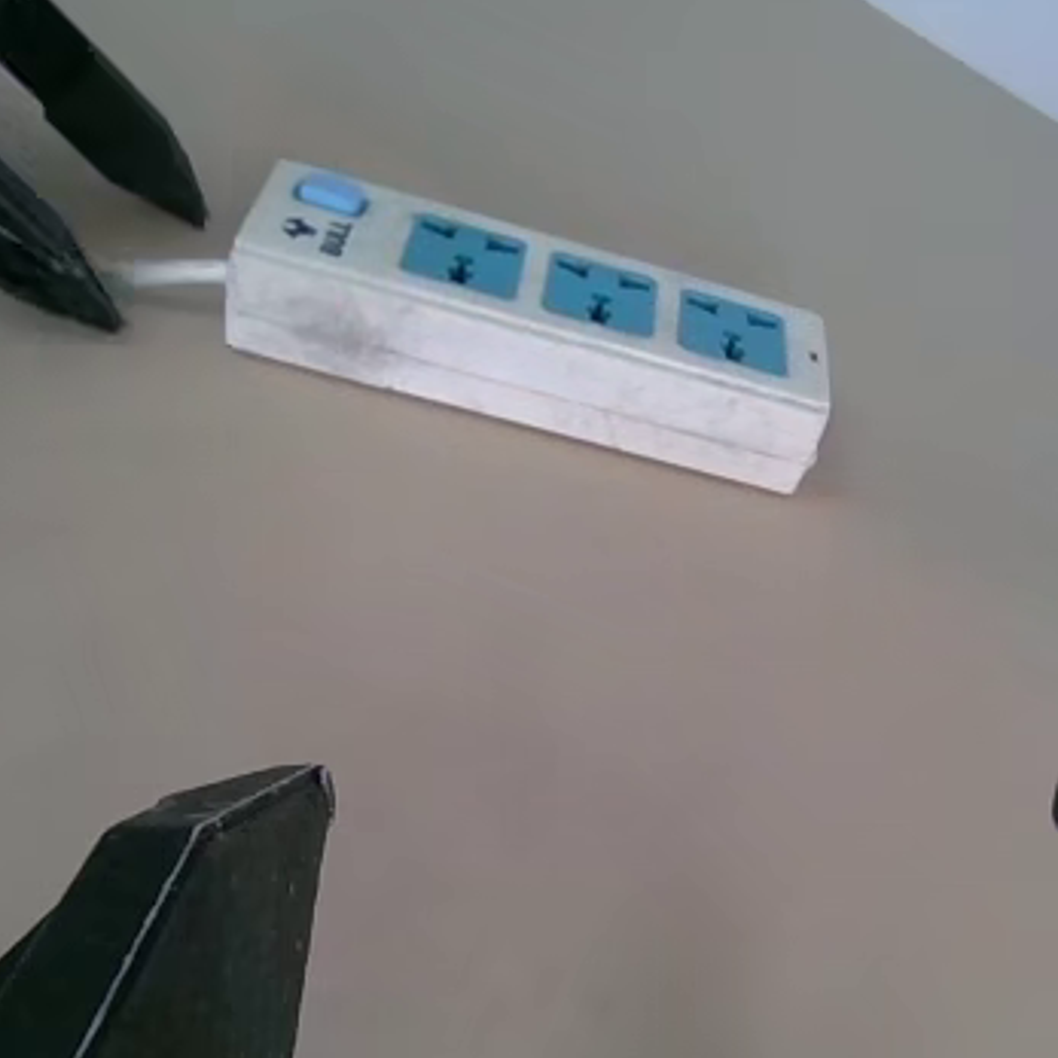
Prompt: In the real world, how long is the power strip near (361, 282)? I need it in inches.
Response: Best guess, 6.8 in.

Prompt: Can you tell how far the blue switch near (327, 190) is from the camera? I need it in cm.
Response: 34.8 cm from the camera.

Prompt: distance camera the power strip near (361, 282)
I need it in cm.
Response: I'd say 33.2 cm.

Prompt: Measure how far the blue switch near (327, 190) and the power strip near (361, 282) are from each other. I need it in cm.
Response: It comes to 3.8 cm.

